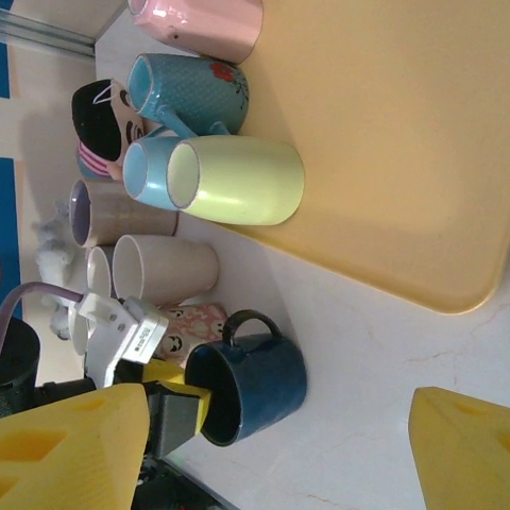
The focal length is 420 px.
1. With 30 centimeters more along my pointing direction, would I still be short of the dark blue mug at (265, 388)? True or false?
false
2. Looking at the image, how far left or right of the fingertips is the dark blue mug at (265, 388)? A rough figure will do.
1 centimeter to the left
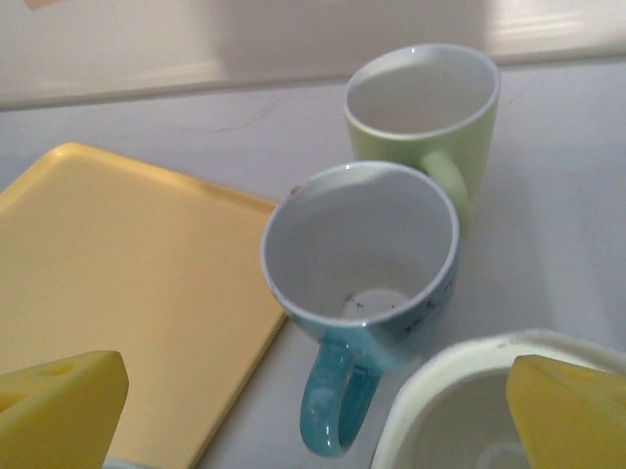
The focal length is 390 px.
3. With 5.7 centimeters more along my pointing direction, would I still be short of the upright blue mug at (364, 257)? True or false?
true
4. Looking at the image, how far left or right of the fingertips is the upright blue mug at (364, 257)? A rough figure will do.
3 centimeters to the right
